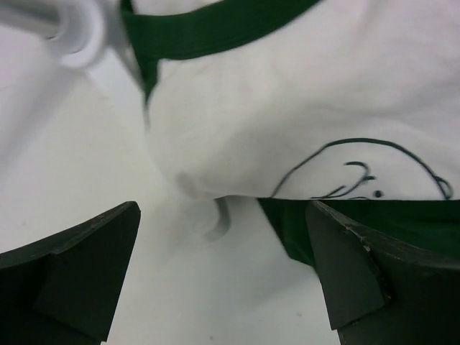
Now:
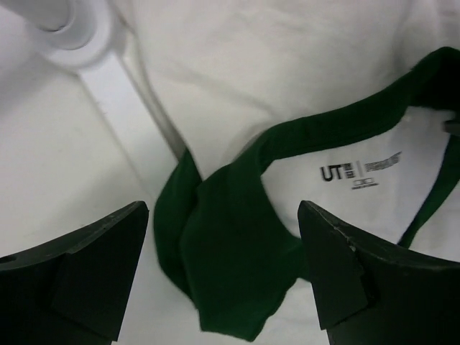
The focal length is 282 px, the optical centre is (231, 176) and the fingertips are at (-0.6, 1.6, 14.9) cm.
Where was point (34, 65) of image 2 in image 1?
[53, 73]
